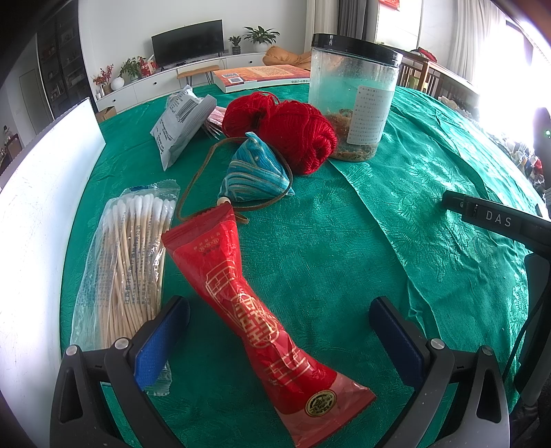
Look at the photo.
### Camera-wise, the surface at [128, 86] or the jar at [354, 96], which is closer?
The closer one is the jar at [354, 96].

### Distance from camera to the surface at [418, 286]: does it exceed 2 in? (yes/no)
Yes

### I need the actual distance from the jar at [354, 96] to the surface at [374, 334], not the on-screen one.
My estimate is 17.0 cm.

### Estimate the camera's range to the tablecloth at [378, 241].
It's 13.2 cm away.

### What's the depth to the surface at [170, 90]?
188.5 cm, roughly.

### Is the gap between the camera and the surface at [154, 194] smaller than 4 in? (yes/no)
No

